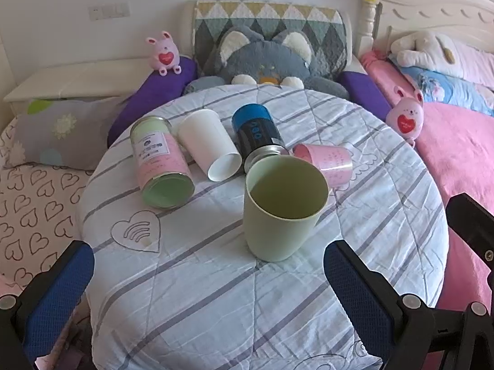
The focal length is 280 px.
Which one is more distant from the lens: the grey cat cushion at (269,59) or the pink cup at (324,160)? The grey cat cushion
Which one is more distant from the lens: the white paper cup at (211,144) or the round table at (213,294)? The white paper cup
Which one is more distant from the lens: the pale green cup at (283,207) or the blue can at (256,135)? The blue can
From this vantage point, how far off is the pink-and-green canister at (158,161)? 33 centimeters
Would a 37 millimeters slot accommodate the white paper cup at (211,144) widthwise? No
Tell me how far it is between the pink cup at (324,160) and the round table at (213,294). 21 centimeters
